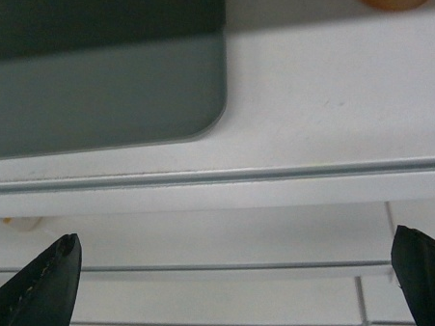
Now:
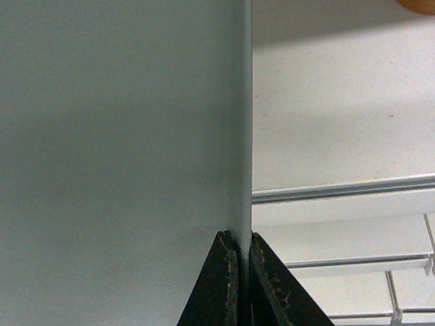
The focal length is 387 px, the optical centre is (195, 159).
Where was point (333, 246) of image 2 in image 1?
[298, 248]
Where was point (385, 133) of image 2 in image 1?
[334, 120]
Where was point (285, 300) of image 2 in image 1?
on the gripper
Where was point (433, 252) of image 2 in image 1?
hidden
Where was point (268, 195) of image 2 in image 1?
[214, 174]
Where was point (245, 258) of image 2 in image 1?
on the gripper
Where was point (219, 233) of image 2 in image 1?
on the gripper
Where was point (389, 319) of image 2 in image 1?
out of view
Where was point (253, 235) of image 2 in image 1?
on the gripper
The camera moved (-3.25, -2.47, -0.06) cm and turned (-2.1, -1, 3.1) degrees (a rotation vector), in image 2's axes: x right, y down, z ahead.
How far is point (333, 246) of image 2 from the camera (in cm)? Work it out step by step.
In image 1: (298, 248)
Lens distortion: small
Corrected for the turn = (298, 248) rotated by (2.1, 1, -3.1) degrees = (309, 228)
Shift in x = 309 - 333 = -24 px
Pixels from centre = 309 - 195 = 114 px
Depth = (focal length × move right - pixels from centre × move ahead) / shift = (387 × (-3.25) - 114 × (-0.06)) / (-24) = (-1257.75 - (-6.84)) / (-24) = -1250.91 / (-24) = 52.1 cm
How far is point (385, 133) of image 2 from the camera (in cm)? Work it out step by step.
In image 1: (334, 120)
Lens distortion: small
Corrected for the turn = (334, 120) rotated by (2.1, 1, -3.1) degrees = (340, 98)
Shift in x = 340 - 385 = -45 px
Pixels from centre = 340 - 195 = 145 px
Depth = (focal length × move right - pixels from centre × move ahead) / shift = (387 × (-3.25) - 145 × (-0.06)) / (-45) = (-1257.75 - (-8.7)) / (-45) = -1249.05 / (-45) = 27.8 cm
